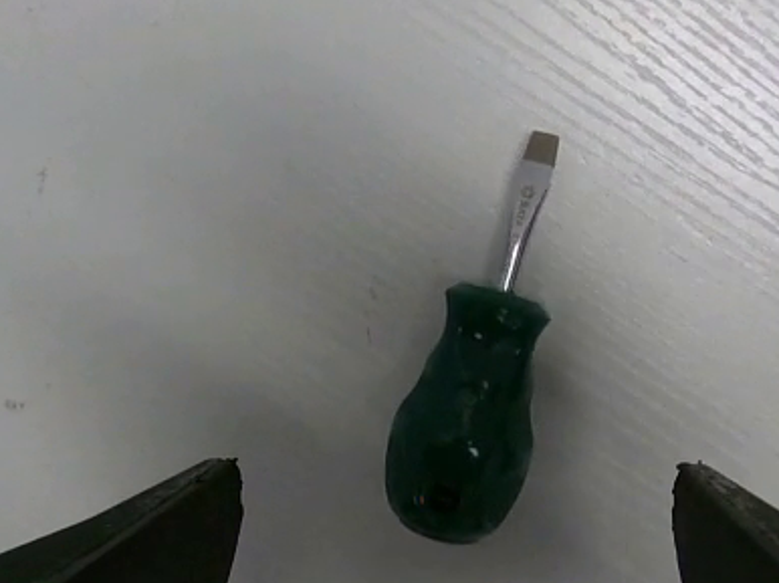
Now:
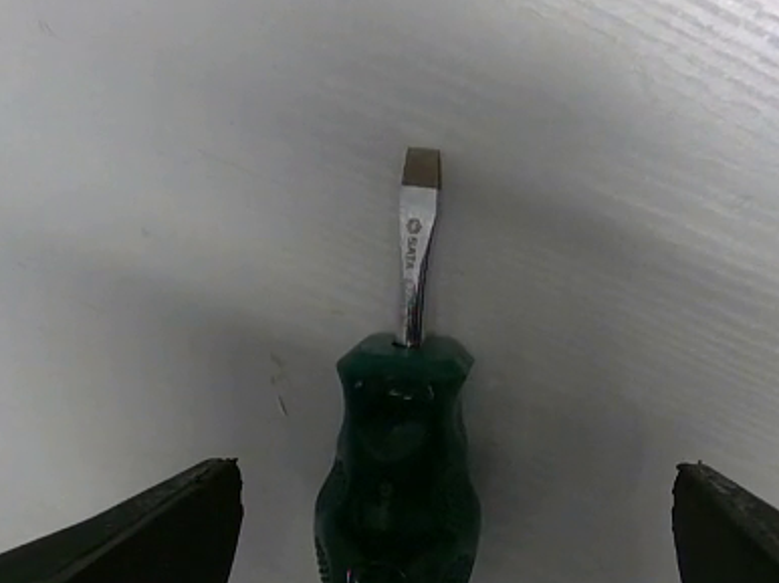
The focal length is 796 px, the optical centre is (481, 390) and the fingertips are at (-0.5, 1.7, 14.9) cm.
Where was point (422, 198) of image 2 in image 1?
[538, 172]
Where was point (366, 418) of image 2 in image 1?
[463, 337]
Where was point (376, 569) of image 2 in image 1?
[445, 469]
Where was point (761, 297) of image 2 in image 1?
out of view
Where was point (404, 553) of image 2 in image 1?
[472, 459]
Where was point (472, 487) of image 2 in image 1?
[531, 425]
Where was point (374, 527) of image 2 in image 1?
[452, 433]
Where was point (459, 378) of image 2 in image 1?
[542, 322]
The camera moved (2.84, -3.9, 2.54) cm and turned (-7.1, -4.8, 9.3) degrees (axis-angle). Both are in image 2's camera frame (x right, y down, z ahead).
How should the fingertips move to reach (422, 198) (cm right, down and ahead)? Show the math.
In image 1: (538, 172)
Lens distortion: small
With the camera's turn undone = (538, 172) rotated by (7.1, 4.8, -9.3) degrees = (563, 47)
Disparity in y = 47 − 198 = -151 px
Pixels from centre = 47 − 390 = -343 px
Depth = (focal length × move down − pixels from centre × move ahead) ÷ disparity = (796 × (-3.9) − (-343) × 2.54) ÷ (-151) = (-3104.4 − (-871.22)) ÷ (-151) = -2233.18 ÷ (-151) = 14.8 cm
Right of the camera = (x − centre x) × depth ÷ focal length = (422 − 481) × 14.8 ÷ 796 = -1.1 cm
Down from the camera = (y − centre y) × depth ÷ focal length = (198 − 390) × 14.8 ÷ 796 = -3.6 cm
From the fingertips = (right, down, depth) − fingertips = (-1.1, -3.6, 14.8) − (-0.5, 1.7, 14.9) = (-0.6, -5.3, -0.1) cm
Is that point where the fingertips would close? no
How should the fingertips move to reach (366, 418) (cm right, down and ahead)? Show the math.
In image 1: (463, 337)
Lens distortion: small
With the camera's turn undone = (463, 337) rotated by (7.1, 4.8, -9.3) degrees = (513, 235)
Disparity in y = 235 − 418 = -183 px
Pixels from centre = 235 − 390 = -155 px
Depth = (focal length × move down − pixels from centre × move ahead) ÷ disparity = (796 × (-3.9) − (-155) × 2.54) ÷ (-183) = (-3104.4 − (-393.7)) ÷ (-183) = -2710.7 ÷ (-183) = 14.8 cm
Right of the camera = (x − centre x) × depth ÷ focal length = (366 − 481) × 14.8 ÷ 796 = -2.1 cm
Down from the camera = (y − centre y) × depth ÷ focal length = (418 − 390) × 14.8 ÷ 796 = 0.5 cm
From the fingertips = (right, down, depth) − fingertips = (-2.1, 0.5, 14.8) − (-0.5, 1.7, 14.9) = (-1.6, -1.2, -0.1) cm
Is that point where the fingertips would close? maybe
